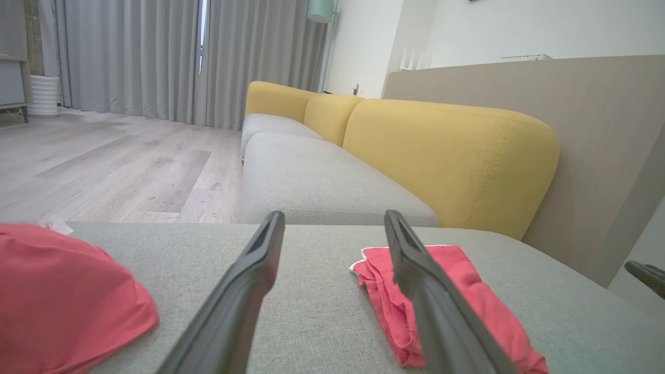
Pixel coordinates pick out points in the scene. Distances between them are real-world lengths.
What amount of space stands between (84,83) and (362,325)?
13.077 ft

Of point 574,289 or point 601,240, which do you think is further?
point 601,240

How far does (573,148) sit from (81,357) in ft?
3.761

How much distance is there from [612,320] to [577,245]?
1.702ft

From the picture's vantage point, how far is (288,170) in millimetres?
813

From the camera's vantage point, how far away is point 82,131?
2.002 metres

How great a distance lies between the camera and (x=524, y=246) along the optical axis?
0.592 metres

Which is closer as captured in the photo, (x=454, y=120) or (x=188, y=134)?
(x=454, y=120)

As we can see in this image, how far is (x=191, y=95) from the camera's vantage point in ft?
10.184

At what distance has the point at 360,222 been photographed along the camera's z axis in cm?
66.7

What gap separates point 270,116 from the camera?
2478 millimetres

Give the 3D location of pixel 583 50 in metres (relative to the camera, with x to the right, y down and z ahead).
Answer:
(1.017, -0.602, 0.959)

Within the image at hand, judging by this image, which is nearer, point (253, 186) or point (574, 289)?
point (574, 289)

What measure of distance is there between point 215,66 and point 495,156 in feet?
11.103

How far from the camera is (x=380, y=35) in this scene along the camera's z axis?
1979 mm

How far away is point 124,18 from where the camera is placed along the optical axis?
2.646 m

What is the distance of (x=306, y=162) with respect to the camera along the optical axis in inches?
36.18

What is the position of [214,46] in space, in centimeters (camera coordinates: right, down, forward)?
(-141.4, -184.0, 300.3)

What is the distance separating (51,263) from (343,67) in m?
2.922

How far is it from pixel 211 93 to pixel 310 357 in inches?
142.79

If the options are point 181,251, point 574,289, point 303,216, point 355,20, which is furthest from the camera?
point 355,20

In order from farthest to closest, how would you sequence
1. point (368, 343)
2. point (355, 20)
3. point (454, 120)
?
point (355, 20) > point (454, 120) > point (368, 343)

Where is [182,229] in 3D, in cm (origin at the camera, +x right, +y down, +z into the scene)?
(-20.8, 4.3, 35.0)
